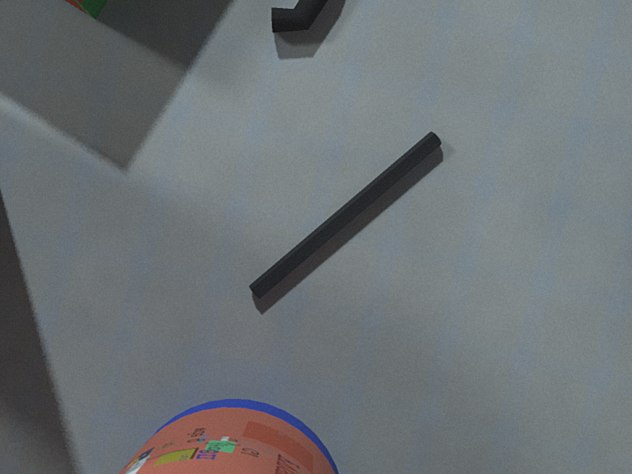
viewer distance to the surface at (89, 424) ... 26.1 cm
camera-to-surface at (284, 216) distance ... 26.2 cm
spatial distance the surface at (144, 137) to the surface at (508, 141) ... 10.2 cm
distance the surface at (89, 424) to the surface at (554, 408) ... 13.0 cm
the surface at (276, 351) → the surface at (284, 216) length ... 3.8 cm
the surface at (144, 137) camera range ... 26.2 cm
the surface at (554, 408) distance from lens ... 26.1 cm
